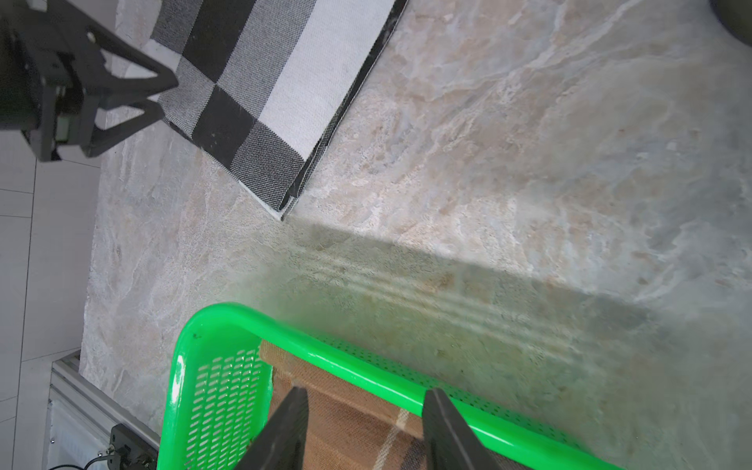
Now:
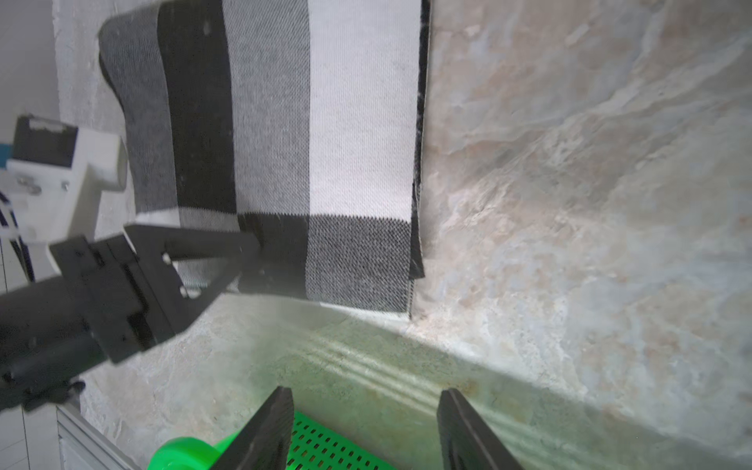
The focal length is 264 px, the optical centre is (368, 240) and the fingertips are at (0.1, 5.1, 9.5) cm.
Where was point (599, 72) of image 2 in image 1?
[530, 41]
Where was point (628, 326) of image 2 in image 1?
[558, 213]
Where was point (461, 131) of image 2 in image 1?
[441, 84]
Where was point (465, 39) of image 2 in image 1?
[443, 22]
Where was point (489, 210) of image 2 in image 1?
[460, 139]
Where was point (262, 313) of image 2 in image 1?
[276, 242]
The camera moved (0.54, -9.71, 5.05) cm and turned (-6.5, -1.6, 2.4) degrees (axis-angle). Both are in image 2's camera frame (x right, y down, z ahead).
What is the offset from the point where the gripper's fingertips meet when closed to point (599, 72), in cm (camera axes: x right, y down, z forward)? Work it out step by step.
Same point in image 1: (530, 41)
Lens distortion: small, but non-square pixels can throw off triangulation
Depth by eye ≈ 14.5 cm
Right of the camera ≈ 12.7 cm
Down from the camera ≈ -8.7 cm
From the fingertips = (right, down, depth) - fingertips = (12.7, -8.7, 14.5) - (0.1, 5.1, 9.5) = (12.6, -13.8, 5.0) cm
Is that point where the fingertips would close? no
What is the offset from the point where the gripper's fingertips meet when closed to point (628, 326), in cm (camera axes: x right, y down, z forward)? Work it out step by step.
Same point in image 1: (558, 213)
Lens distortion: small
Without the rotation = (558, 213) rotated by (6.5, 1.6, -2.4) degrees = (571, 173)
Parallax in y = 173 - 326 = -153 px
Pixels from centre = 173 - 240 = -67 px
Depth = (focal length * move down - pixels from centre * move ahead) / parallax = (264 * (-9.71) - (-67) * 5.05) / (-153) = (-2563.44 - (-338.35)) / (-153) = -2225.09 / (-153) = 14.5 cm
Right of the camera ≈ 14.4 cm
Down from the camera ≈ 4.4 cm
From the fingertips = (right, down, depth) - fingertips = (14.4, 4.4, 14.5) - (0.1, 5.1, 9.5) = (14.3, -0.7, 5.0) cm
Is that point where the fingertips would close? no
